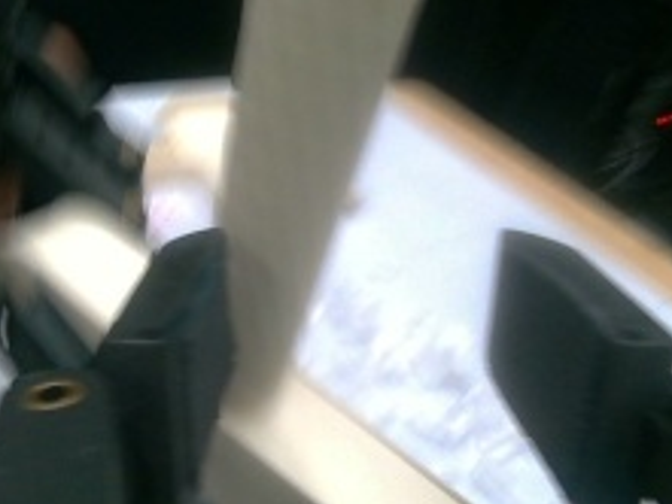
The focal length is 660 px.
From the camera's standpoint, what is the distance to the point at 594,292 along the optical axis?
0.08 meters

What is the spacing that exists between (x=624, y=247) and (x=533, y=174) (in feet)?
0.40

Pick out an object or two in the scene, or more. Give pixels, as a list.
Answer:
- handle (314, 98)

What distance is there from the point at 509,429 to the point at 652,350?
300 millimetres

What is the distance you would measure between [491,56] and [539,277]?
180.5 cm

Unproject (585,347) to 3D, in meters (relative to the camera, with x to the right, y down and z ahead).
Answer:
(0.029, 0.011, 0.079)

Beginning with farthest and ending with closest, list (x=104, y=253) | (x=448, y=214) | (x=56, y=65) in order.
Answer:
(x=448, y=214) → (x=56, y=65) → (x=104, y=253)

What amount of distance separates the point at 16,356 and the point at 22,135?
66 mm

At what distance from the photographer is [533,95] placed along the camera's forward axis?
1.82m

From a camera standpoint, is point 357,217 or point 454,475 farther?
point 357,217

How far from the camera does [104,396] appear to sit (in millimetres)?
66

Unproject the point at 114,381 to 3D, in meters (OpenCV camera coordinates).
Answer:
(-0.024, 0.014, 0.071)

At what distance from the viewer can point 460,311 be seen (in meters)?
0.43

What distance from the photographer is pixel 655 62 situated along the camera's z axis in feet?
5.67

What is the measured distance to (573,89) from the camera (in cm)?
179.9

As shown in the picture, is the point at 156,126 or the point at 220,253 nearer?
the point at 220,253

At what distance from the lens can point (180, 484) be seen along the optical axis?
0.07 m

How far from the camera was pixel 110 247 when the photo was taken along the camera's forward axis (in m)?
0.17
